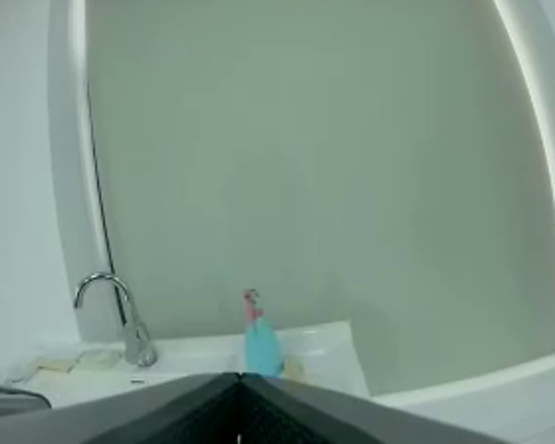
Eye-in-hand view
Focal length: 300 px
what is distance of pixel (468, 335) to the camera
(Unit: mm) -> ~838 millimetres.
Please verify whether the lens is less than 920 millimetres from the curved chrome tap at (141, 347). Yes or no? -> Yes.
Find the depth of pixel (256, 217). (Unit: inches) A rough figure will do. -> ~35 inches.
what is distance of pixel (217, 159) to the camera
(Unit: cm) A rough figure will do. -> ~90 centimetres.
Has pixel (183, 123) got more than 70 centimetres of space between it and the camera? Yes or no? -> Yes.
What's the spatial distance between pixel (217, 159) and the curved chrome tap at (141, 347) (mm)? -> ~577 millimetres.
